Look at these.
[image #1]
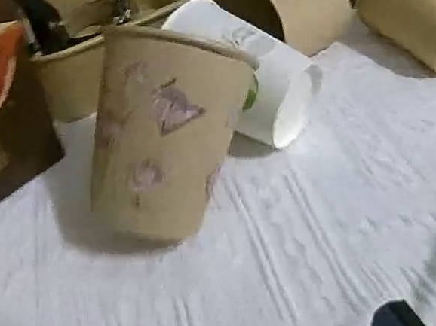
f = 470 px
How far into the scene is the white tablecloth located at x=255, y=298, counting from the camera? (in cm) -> ~20.2 cm
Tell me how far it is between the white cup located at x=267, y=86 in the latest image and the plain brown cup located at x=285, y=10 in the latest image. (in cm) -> ~7.0 cm
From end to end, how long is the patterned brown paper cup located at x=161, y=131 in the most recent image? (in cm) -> ~8.8 cm
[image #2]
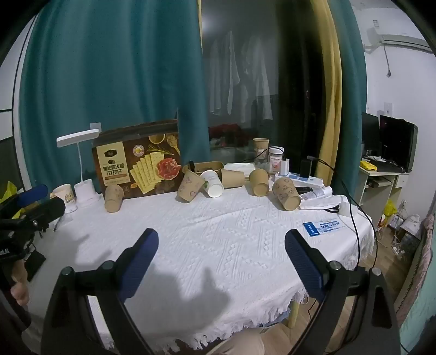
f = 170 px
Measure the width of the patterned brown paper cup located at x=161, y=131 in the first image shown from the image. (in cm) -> ~5.9 cm
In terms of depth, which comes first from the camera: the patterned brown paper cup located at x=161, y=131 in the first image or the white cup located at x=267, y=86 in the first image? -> the patterned brown paper cup
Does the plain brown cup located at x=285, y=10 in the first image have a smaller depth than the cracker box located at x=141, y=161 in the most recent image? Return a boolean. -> true
